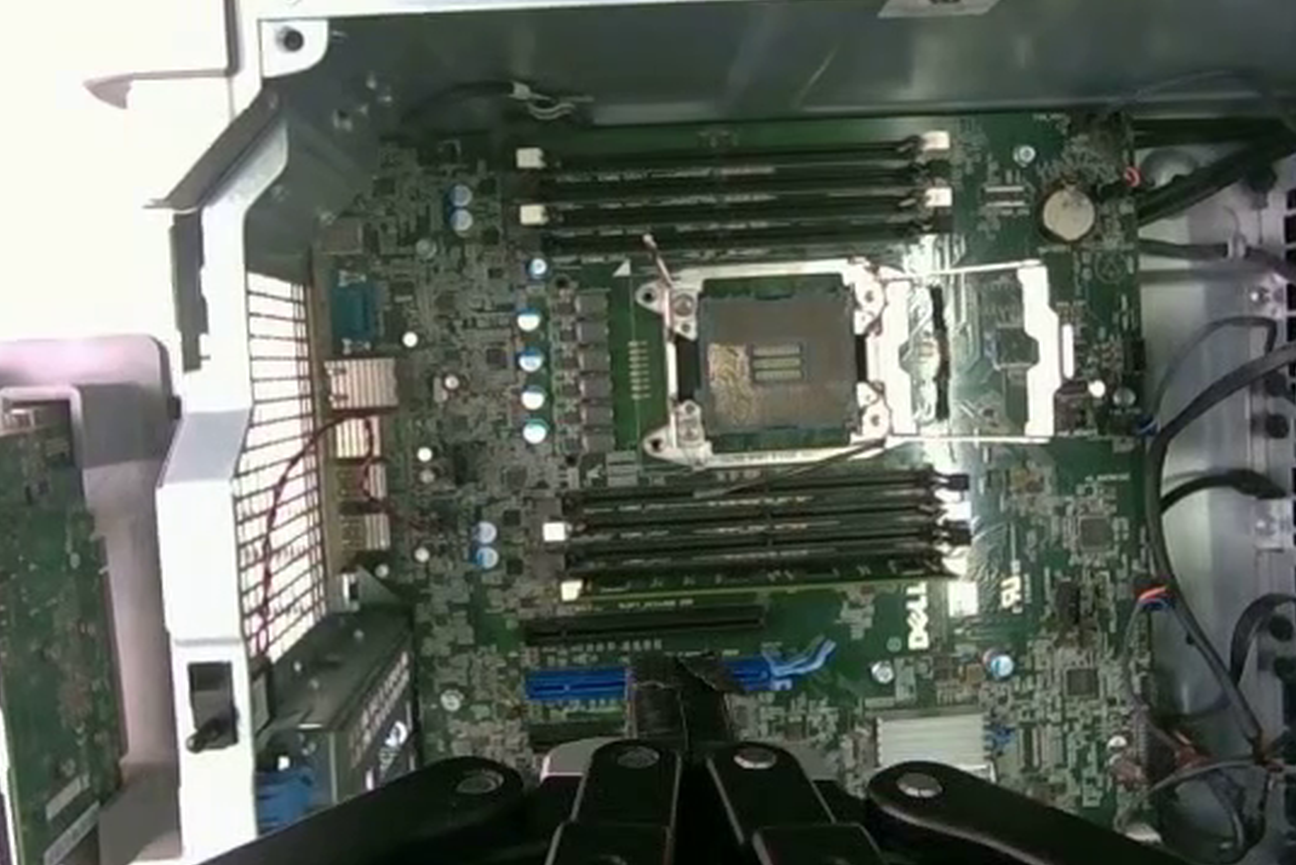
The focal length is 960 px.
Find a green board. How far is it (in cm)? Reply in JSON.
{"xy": [1038, 592], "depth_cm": 36.5}
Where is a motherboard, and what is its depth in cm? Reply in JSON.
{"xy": [773, 398], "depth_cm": 35.8}
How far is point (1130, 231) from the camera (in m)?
0.362
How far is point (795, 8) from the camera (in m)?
0.219
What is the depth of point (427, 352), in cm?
35.5
